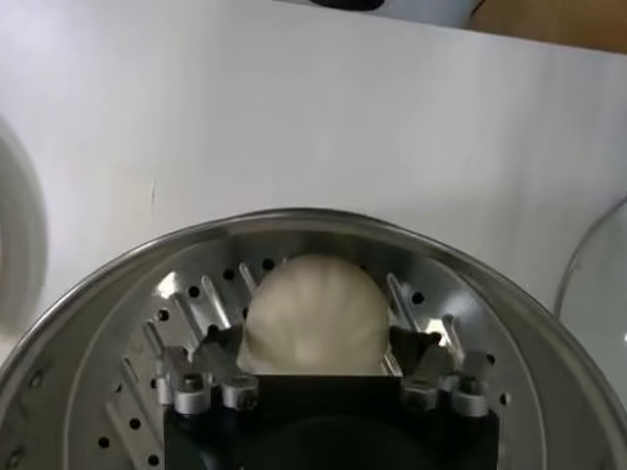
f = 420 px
Q: What's the camera's distance to pixel (116, 230)?
A: 38.1 cm
Q: delta depth pixel (588, 150) vs pixel (401, 310)?
A: 12.5 cm
Q: Say which is more distant from the camera: pixel (141, 60) or pixel (63, 413).
A: Pixel (141, 60)
Q: What's the depth to pixel (100, 77)?
A: 37.0 cm
